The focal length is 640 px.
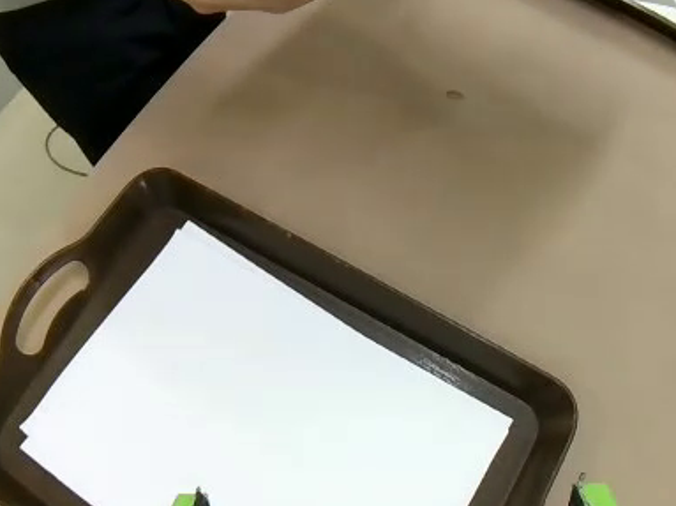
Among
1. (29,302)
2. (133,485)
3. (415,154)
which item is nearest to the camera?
(133,485)

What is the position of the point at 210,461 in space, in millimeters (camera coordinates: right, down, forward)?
(-90, 144, 424)

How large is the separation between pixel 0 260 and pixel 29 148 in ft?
1.103

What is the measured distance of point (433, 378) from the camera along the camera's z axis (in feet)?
1.484

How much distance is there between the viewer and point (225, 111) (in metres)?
0.559

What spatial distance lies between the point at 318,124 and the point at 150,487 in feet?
1.086

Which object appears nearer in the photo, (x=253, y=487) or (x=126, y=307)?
(x=253, y=487)

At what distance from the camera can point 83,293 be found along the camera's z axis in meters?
0.479

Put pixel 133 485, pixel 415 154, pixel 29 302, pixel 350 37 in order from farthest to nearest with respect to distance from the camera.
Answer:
pixel 350 37, pixel 415 154, pixel 29 302, pixel 133 485

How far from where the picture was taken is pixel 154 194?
505mm

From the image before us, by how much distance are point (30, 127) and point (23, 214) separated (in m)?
0.284

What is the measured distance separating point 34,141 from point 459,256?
1.494m

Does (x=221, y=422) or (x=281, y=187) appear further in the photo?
(x=281, y=187)

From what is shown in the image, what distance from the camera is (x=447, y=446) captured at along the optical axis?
0.432 m

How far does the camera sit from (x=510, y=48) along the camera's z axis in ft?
1.976

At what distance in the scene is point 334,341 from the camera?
0.464m

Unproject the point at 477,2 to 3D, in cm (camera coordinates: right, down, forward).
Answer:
(14.4, -26.8, 63.0)

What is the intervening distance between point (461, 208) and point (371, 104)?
0.424 ft

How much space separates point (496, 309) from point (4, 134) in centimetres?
162.1

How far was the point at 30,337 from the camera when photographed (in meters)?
0.465

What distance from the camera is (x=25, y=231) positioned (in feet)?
4.913

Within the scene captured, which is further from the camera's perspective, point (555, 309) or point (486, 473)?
point (555, 309)

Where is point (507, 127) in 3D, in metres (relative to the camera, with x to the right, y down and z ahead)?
(0.152, -0.116, 0.558)
